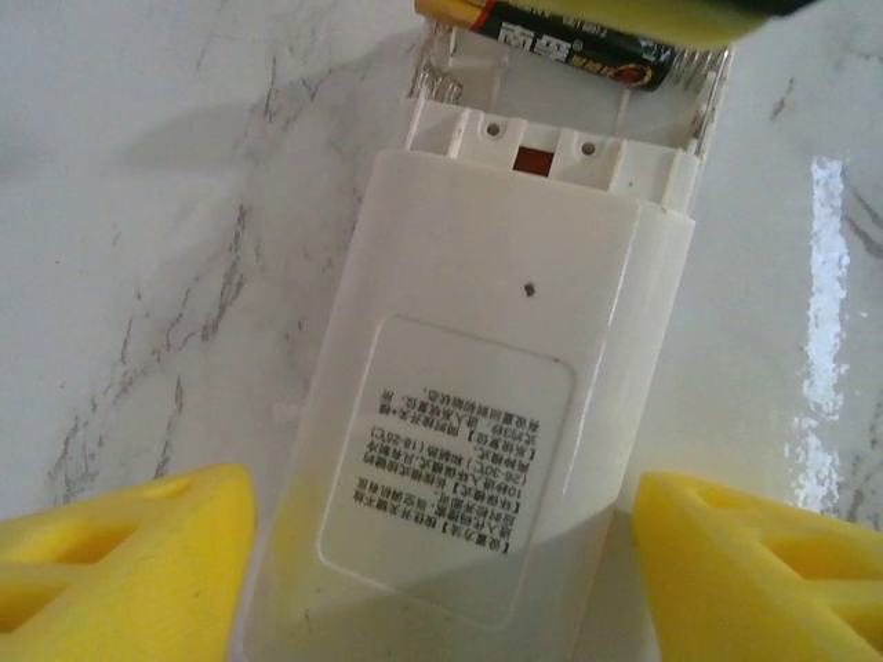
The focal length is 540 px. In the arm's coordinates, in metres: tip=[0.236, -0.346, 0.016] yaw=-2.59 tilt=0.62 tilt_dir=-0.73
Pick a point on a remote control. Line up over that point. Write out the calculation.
Remote control: pixel (483, 415)
Going straight down, the gripper lands at: (445, 496)
Gap right in the picture ≈ 0.009 m
Gap up in the picture ≈ 0.016 m
Picture right, in the arm's axes = (cos(yaw), sin(yaw)) = (cos(-2.59), sin(-2.59)) = (-0.852, -0.524)
Picture up, in the arm's axes = (-sin(yaw), cos(yaw)) = (0.524, -0.852)
Move = gap right × picture right + gap up × picture up = 0.009 × (-0.852, -0.524) + 0.016 × (0.524, -0.852) = (0.001, -0.018) m
Goal = tip + move = (0.236, -0.346) + (0.001, -0.018) = (0.237, -0.364) m
Length of the move = √(0.001² + (-0.018)²) = 0.018 m
Lined up to begin with (within 0.02 m)? 0.018 < 0.02, so yes
